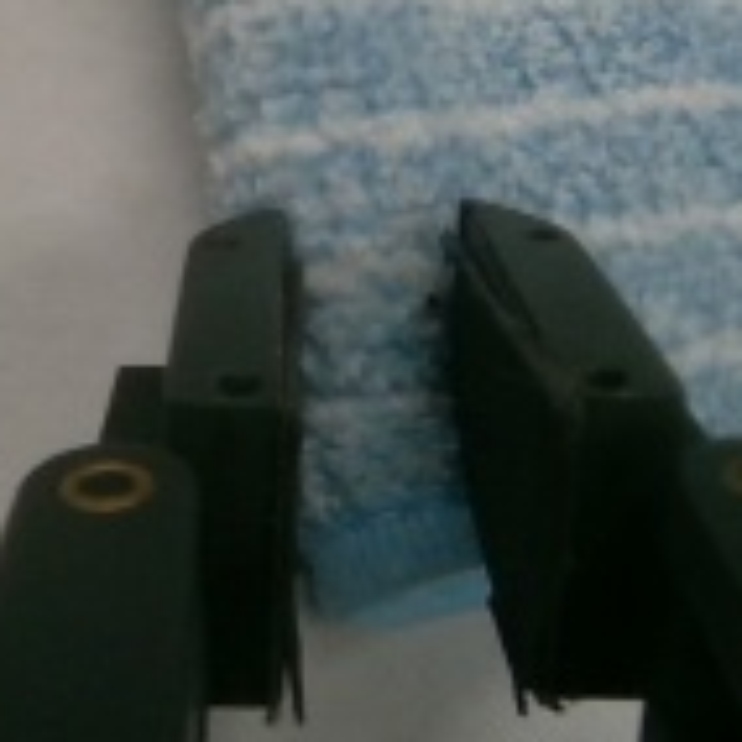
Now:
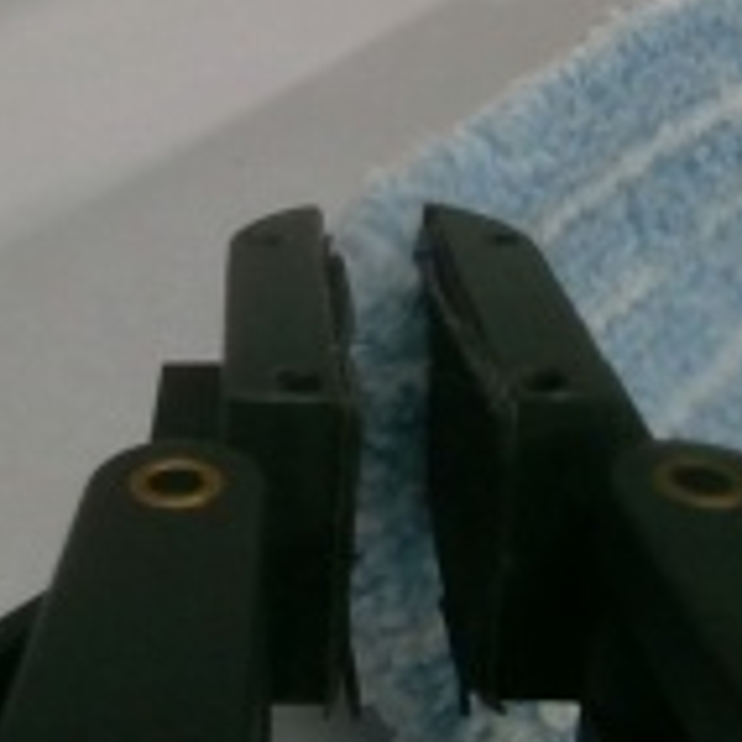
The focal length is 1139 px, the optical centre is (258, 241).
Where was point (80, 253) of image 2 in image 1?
out of view
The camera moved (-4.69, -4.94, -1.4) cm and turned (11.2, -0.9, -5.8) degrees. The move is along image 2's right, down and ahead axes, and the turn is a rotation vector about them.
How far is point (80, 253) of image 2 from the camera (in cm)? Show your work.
In image 1: out of view, so can't triangulate
Depth by eye ≈ 15.6 cm
